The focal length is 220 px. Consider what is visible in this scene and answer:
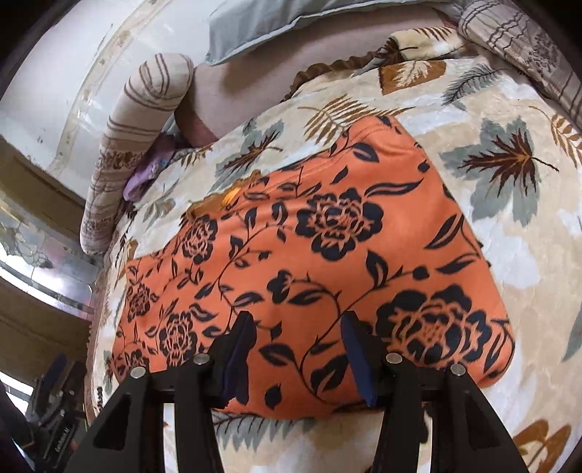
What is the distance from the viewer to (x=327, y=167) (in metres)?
0.214

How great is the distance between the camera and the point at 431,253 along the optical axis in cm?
12.4

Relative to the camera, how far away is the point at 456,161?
16.3cm

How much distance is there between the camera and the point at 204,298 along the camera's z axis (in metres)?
0.214

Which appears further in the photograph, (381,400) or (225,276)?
(225,276)

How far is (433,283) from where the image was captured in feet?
0.379

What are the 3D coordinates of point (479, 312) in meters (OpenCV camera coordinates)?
(0.098, 0.030, 0.086)

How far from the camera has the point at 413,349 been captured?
0.106 metres

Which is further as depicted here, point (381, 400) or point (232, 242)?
point (232, 242)

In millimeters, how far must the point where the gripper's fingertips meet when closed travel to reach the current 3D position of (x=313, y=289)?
38

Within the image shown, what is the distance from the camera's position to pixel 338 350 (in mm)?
134

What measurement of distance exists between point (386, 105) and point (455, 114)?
10.1 centimetres

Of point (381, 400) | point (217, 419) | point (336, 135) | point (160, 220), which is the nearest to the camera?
point (381, 400)

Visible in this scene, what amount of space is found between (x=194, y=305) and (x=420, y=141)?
0.987ft

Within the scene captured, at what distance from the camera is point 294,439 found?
0.134 metres

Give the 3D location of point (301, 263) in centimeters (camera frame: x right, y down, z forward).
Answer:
(0.5, 0.6, 17.6)

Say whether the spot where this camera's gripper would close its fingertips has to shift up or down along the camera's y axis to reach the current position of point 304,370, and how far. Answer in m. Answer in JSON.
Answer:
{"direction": "down", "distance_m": 0.040}

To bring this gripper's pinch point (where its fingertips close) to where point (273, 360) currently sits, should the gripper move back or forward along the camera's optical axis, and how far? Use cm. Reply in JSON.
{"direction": "forward", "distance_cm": 2.0}

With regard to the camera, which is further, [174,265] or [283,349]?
[174,265]

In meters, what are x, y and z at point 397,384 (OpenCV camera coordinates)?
(0.035, 0.044, 0.061)

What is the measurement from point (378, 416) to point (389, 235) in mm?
129

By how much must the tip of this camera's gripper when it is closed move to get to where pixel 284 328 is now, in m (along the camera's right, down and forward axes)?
(-0.009, 0.017, 0.030)

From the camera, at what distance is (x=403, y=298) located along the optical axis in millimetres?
125

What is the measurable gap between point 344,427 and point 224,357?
4.47 inches

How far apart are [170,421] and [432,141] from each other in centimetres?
45.0

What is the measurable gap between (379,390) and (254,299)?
0.448 feet

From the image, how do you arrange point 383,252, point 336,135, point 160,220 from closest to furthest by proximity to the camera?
point 383,252, point 336,135, point 160,220
